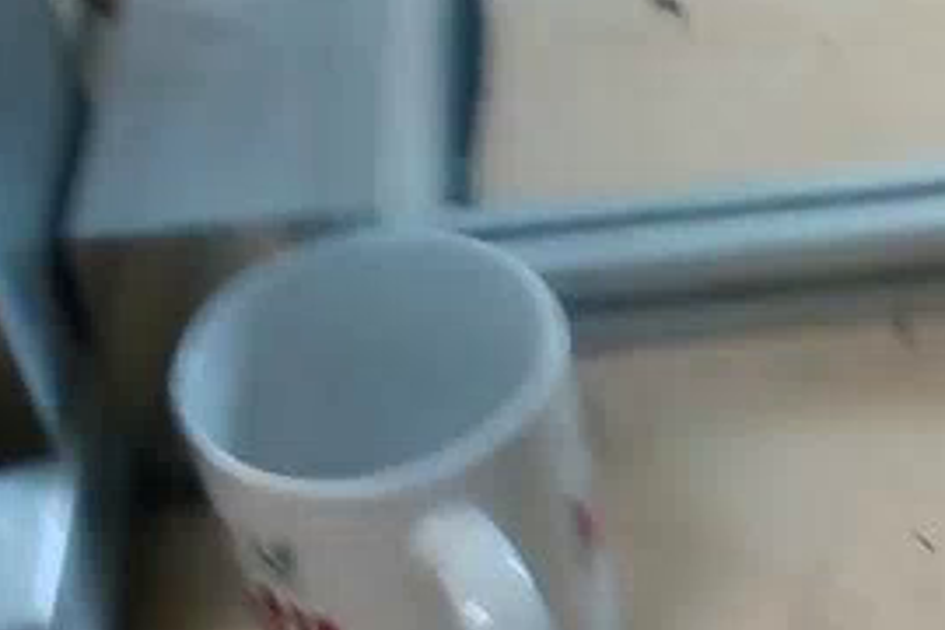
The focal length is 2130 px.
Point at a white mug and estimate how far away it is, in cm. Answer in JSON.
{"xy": [397, 505], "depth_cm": 41.6}
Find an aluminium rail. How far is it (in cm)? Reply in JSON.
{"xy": [880, 222], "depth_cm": 55.7}
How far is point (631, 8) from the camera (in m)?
0.70
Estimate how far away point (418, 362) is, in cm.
48.4
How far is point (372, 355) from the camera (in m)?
0.48
